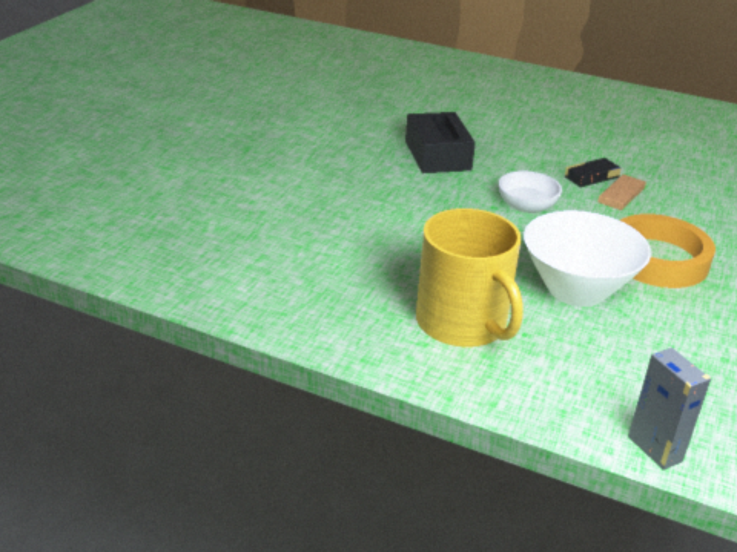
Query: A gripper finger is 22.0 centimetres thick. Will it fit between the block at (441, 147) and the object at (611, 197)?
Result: Nope
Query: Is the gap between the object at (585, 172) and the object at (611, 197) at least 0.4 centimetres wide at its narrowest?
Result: Yep
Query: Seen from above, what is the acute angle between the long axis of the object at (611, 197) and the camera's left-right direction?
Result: 54°
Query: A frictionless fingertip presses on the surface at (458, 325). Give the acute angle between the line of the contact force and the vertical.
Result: 90°
